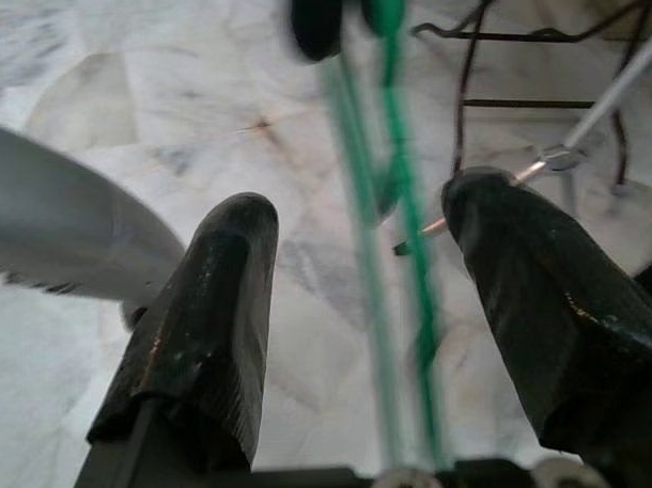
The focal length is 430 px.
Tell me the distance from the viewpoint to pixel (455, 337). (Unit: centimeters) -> 89.0 cm
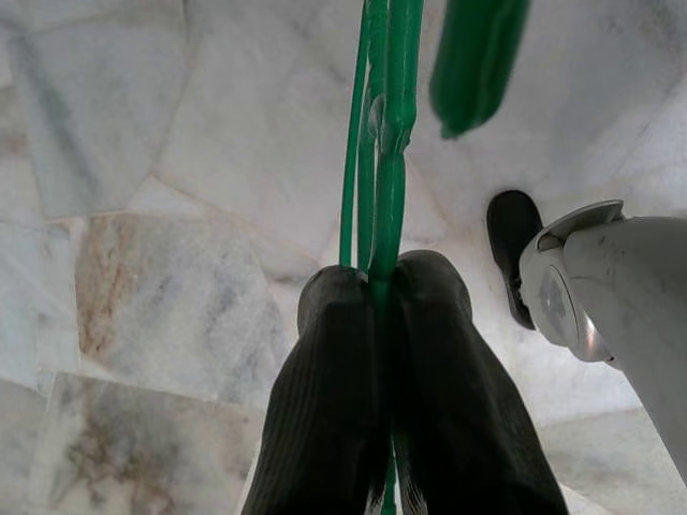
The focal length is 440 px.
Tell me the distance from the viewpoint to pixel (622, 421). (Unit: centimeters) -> 62.7 cm
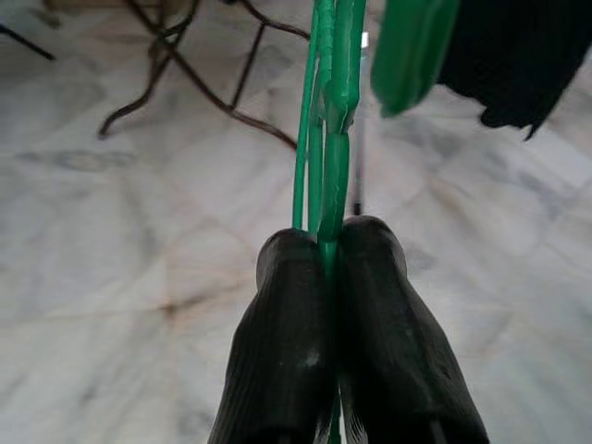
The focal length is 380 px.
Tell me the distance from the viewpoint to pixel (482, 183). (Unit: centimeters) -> 93.2 cm
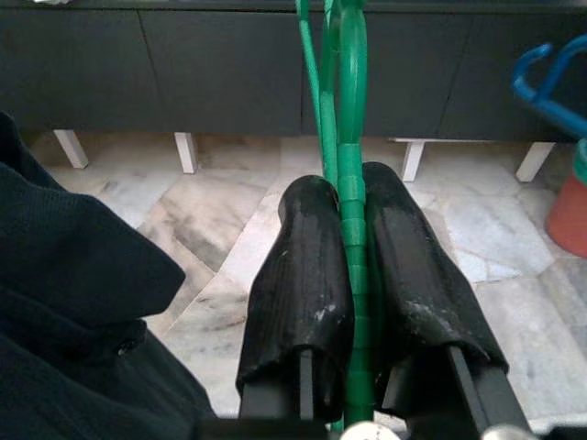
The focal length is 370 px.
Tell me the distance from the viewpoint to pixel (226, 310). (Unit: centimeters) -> 88.4 cm
